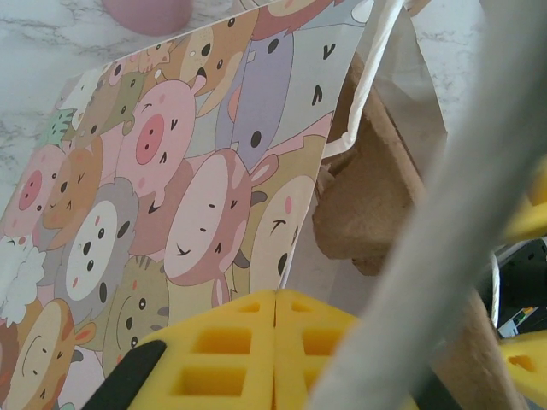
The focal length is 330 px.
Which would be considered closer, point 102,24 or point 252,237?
point 252,237

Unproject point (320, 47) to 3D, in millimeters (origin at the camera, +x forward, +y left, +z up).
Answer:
(134, -20, 63)

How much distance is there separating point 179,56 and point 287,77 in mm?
88

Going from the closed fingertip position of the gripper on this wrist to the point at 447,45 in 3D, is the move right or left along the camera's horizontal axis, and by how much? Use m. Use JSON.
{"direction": "right", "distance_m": 0.302}

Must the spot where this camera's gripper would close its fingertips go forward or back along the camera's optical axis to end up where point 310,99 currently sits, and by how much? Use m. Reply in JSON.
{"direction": "forward", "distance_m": 0.035}

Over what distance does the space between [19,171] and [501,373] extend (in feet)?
1.280

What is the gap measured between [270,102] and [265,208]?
0.155 feet

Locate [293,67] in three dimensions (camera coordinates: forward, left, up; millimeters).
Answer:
(140, -9, 57)

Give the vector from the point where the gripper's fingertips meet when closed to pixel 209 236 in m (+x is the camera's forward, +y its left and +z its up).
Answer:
(0.050, 0.028, 0.016)

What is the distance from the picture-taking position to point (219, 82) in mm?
167

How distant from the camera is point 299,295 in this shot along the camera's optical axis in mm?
86

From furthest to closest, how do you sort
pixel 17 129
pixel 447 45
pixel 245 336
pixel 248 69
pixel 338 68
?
pixel 447 45
pixel 17 129
pixel 248 69
pixel 338 68
pixel 245 336

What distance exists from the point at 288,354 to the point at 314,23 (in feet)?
0.429

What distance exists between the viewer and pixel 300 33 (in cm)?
14.2

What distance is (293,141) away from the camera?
13.1cm

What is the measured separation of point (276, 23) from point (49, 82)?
304 mm

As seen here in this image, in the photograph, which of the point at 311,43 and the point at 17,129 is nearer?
the point at 311,43

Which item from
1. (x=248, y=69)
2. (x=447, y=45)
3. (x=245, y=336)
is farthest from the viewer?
(x=447, y=45)

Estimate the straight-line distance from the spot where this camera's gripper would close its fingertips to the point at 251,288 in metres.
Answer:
0.027

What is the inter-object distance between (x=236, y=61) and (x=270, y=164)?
0.063 meters

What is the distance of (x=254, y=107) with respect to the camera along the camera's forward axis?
14.8 cm

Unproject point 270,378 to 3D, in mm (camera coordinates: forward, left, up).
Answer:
(54, 0, -28)

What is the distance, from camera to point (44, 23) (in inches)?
13.87

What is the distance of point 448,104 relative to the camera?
1.773 ft

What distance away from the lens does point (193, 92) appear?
0.178 meters

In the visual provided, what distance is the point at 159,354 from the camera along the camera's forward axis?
6.0cm

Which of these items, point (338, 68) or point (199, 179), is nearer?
point (338, 68)
